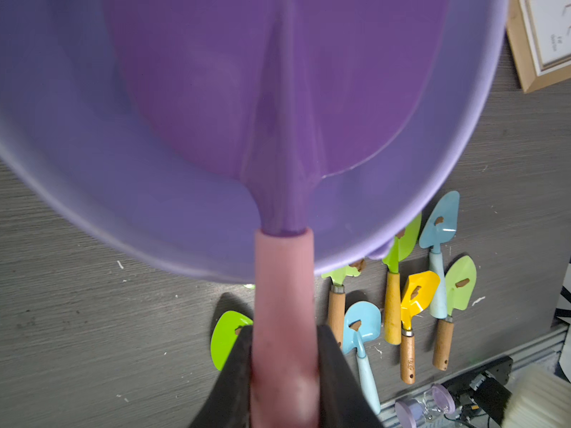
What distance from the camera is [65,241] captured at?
0.221 m

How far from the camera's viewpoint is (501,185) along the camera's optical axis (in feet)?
1.346

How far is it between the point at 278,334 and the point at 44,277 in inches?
10.71

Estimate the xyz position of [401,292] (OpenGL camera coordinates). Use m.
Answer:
(0.187, -0.118, -0.394)

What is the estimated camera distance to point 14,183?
7.75 inches

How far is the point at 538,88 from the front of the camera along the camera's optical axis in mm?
348

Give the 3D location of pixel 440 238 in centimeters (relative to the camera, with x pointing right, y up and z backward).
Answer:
(24.3, -3.5, -38.2)

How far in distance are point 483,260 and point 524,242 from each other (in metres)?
0.109

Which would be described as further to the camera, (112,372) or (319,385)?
(112,372)

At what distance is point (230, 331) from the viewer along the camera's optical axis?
0.972 feet

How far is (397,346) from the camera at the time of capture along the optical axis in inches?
16.84

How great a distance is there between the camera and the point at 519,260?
1.593 ft

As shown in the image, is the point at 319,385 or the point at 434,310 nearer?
the point at 319,385

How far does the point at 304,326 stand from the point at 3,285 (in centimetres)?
29.8

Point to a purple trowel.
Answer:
(266, 93)

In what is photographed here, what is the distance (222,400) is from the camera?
61 millimetres

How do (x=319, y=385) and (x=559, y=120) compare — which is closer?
(x=319, y=385)

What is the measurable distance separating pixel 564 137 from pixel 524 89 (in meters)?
0.171
